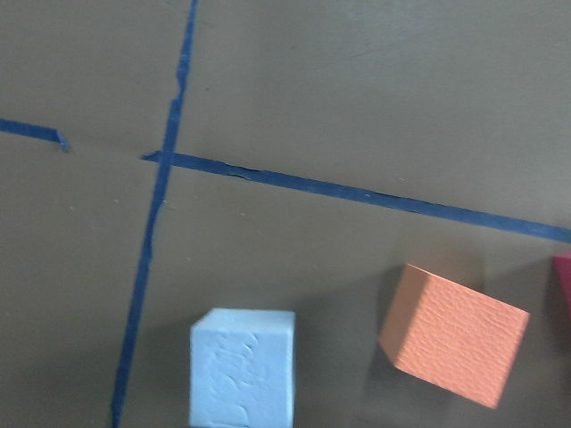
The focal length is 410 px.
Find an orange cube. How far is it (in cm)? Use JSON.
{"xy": [449, 334], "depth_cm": 23.9}
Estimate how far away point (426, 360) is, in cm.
23.8
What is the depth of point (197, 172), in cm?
31.1
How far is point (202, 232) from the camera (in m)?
0.309
